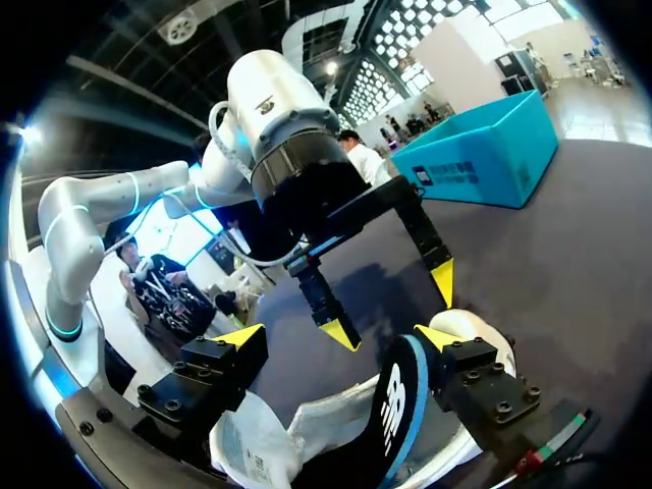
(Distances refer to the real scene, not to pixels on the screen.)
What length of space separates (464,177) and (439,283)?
0.990ft

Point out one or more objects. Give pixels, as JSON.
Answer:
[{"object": "white tongue", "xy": [254, 449]}, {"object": "insole", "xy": [395, 409]}]

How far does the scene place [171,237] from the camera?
1.375m

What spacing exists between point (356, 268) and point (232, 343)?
0.421 metres

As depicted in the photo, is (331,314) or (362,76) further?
(362,76)

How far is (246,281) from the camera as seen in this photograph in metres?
4.067

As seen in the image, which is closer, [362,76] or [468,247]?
[468,247]

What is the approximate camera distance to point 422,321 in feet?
0.818

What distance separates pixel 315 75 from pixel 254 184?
25.718 ft

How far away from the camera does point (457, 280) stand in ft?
0.851

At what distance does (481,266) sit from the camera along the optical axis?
24.6 cm

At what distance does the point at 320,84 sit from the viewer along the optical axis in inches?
228.34

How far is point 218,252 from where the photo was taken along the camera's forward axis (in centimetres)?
416.2

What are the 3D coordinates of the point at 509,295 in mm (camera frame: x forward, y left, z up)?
(181, -190, -51)

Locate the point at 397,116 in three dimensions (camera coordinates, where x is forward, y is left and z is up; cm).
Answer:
(617.2, -197.1, 461.1)

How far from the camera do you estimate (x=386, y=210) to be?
0.163m

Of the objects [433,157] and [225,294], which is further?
[225,294]

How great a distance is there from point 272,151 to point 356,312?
30.7 centimetres
